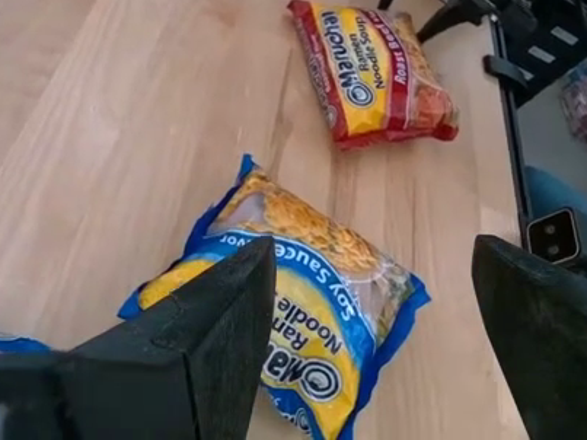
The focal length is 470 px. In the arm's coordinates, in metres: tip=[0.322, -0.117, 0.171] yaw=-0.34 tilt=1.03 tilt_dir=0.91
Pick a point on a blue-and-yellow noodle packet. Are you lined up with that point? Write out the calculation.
Blue-and-yellow noodle packet: at (351, 299)
Where the gripper would land if lowered vertically: (195, 392)
Error right in the picture: about 0.063 m
Error up in the picture: about 0.043 m
Picture right, in the arm's axes = (cos(yaw), sin(yaw)) = (cos(-0.34), sin(-0.34)) = (0.943, -0.333)
Picture up, in the arm's axes = (-sin(yaw), cos(yaw)) = (0.333, 0.943)
Move = error right * picture right + error up * picture up = 0.063 * (0.943, -0.333) + 0.043 * (0.333, 0.943) = (0.074, 0.020) m
Target = tip + move = (0.322, -0.117) + (0.074, 0.020) = (0.396, -0.097) m
Distance to move = sqrt(0.074^2 + 0.020^2) = 0.077 m
Lined up (within 0.02 m)? 0.077 >= 0.02, so no
